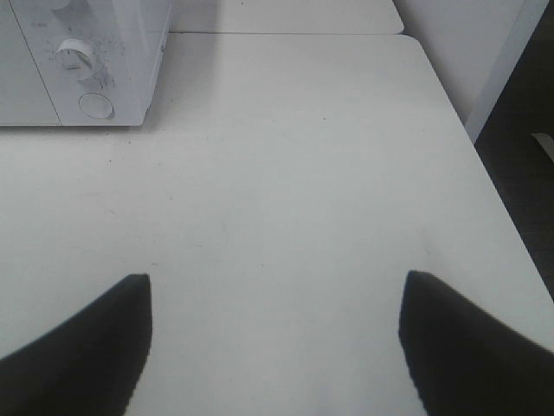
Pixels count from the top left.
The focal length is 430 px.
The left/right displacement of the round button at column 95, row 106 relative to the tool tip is 8 inches left.
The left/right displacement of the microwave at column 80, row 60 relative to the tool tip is 7 inches left.
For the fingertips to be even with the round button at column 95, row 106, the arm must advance 15 inches.
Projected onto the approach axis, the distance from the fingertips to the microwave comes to 14 inches.
